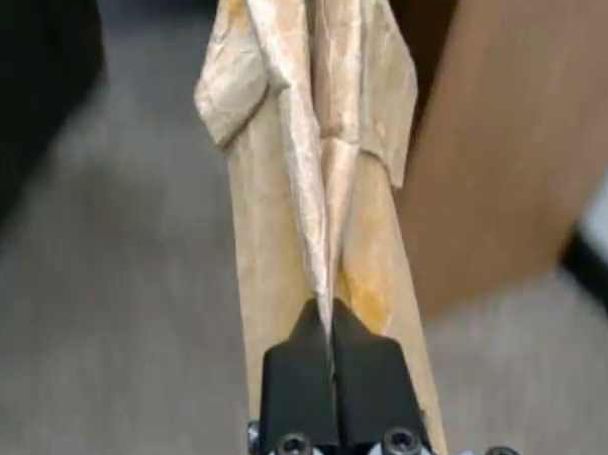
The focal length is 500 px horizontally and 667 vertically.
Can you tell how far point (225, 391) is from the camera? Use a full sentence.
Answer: The z-distance from the camera to point (225, 391) is 44.8 cm.
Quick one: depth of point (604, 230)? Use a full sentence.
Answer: Point (604, 230) appears at a camera distance of 62.3 cm.
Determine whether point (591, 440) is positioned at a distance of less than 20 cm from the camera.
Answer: no
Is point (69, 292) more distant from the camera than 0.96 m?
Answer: no
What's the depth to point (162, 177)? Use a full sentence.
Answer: From the lens, point (162, 177) is about 62.4 cm away.
